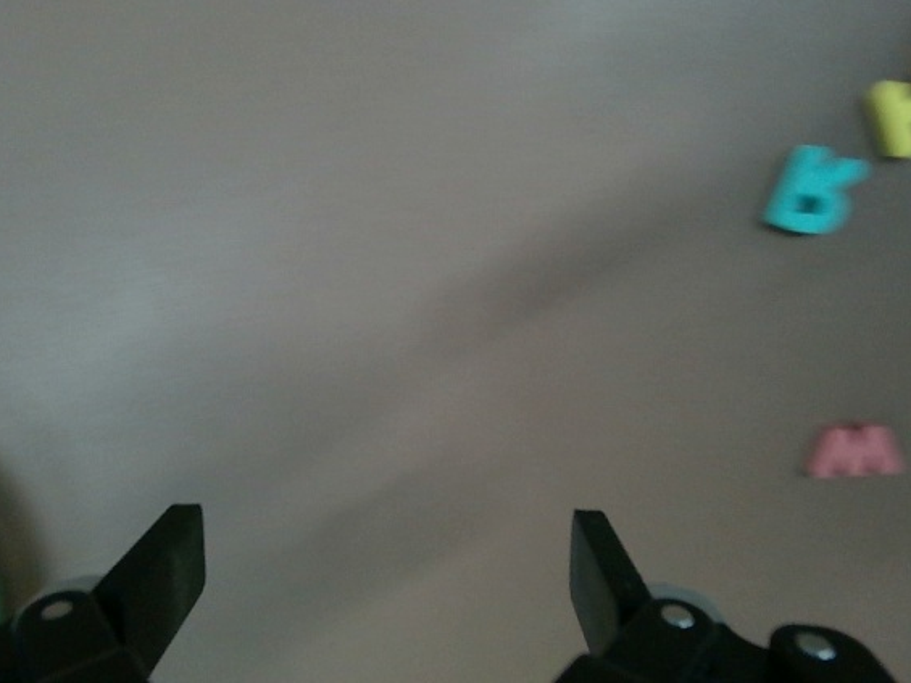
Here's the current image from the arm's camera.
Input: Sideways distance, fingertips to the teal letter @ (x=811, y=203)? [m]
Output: right by 0.174m
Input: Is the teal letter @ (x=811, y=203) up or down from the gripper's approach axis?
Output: up
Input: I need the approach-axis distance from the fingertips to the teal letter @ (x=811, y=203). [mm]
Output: about 109mm
